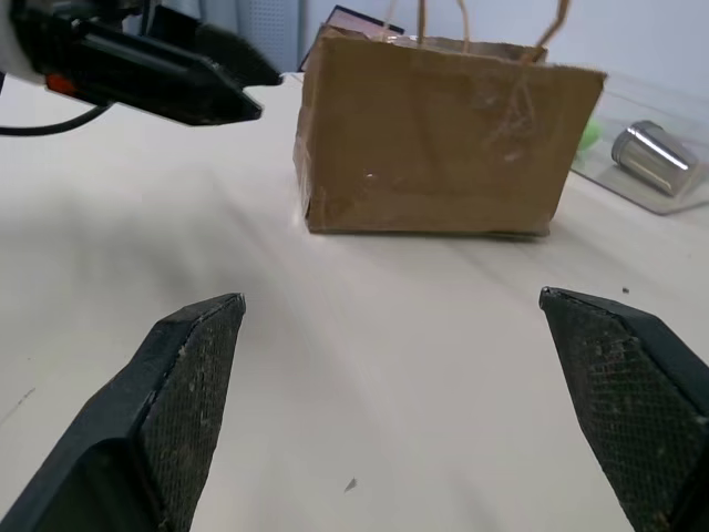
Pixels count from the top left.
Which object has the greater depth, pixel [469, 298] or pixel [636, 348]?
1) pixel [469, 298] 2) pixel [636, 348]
1
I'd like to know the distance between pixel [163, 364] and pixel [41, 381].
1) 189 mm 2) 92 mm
1
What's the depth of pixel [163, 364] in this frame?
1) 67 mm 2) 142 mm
1
